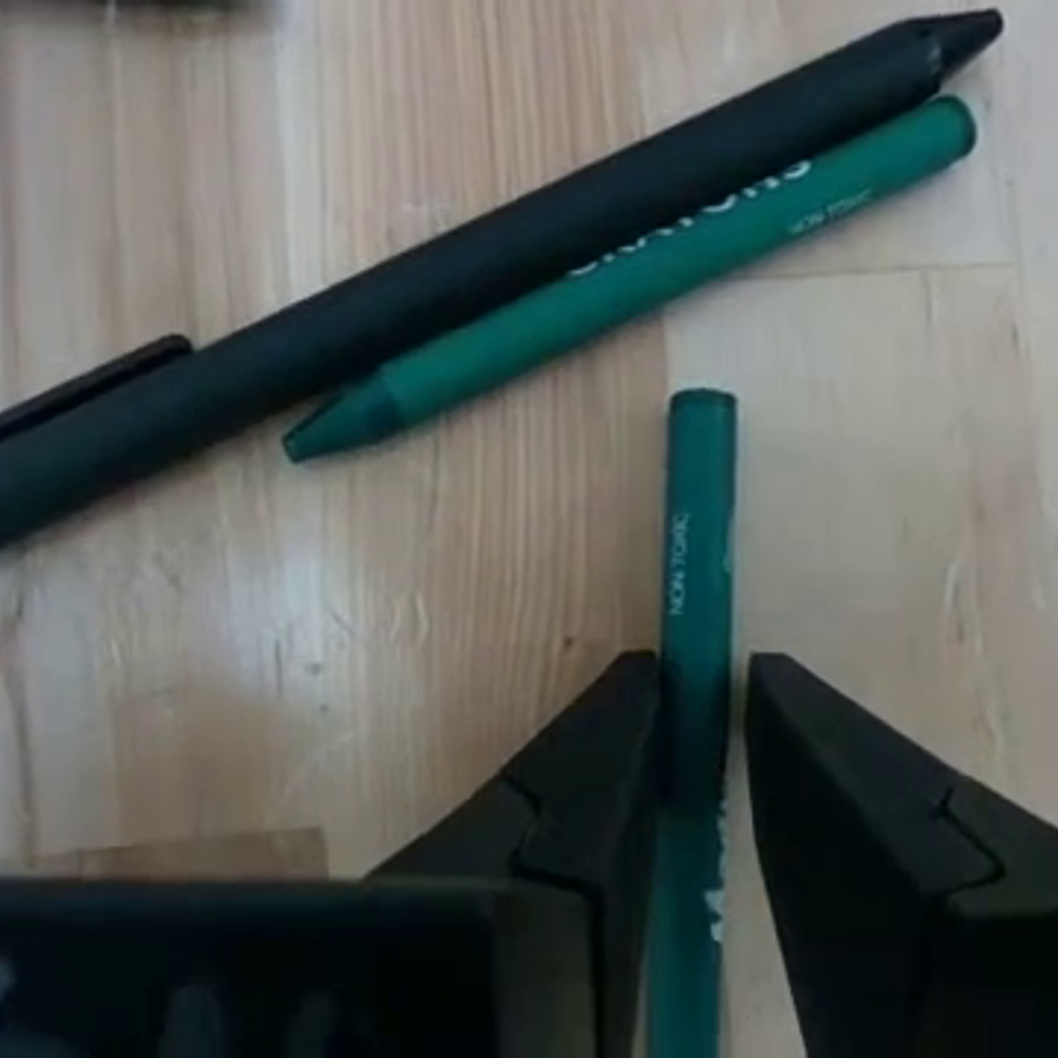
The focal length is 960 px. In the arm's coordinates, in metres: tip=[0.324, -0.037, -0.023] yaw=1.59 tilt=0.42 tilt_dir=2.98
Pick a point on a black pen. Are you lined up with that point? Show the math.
Black pen: pixel (163, 401)
Going straight down, the gripper lands at: (706, 704)
Gap right in the image ≈ -0.054 m
Gap up in the image ≈ 0.032 m
Image right, in the arm's axes = (cos(yaw), sin(yaw)) = (cos(1.59), sin(1.59)) = (-0.019, 1.000)
Image up, in the arm's axes = (-sin(yaw), cos(yaw)) = (-1.000, -0.019)
Move = gap right × image right + gap up × image up = -0.054 × (-0.019, 1.000) + 0.032 × (-1.000, -0.019) = (-0.031, -0.055) m
New position = tip + move = (0.324, -0.037) + (-0.031, -0.055) = (0.293, -0.092) m
Length of the move = √((-0.031)² + (-0.055)²) = 0.063 m
Lined up (within 0.02 m)? 0.063 ≥ 0.02, so no
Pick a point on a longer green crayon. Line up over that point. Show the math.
Longer green crayon: pixel (824, 189)
Going straight down, the gripper lands at: (706, 704)
Gap right in the image ≈ 0.009 m
Gap up in the image ≈ 0.053 m
Image right, in the arm's axes = (cos(yaw), sin(yaw)) = (cos(1.59), sin(1.59)) = (-0.019, 1.000)
Image up, in the arm's axes = (-sin(yaw), cos(yaw)) = (-1.000, -0.019)
Move = gap right × image right + gap up × image up = 0.009 × (-0.019, 1.000) + 0.053 × (-1.000, -0.019) = (-0.053, 0.008) m
New position = tip + move = (0.324, -0.037) + (-0.053, 0.008) = (0.271, -0.029) m
Length of the move = √((-0.053)² + 0.008²) = 0.054 m
Already lined up (within 0.02 m)? 0.054 ≥ 0.02, so no
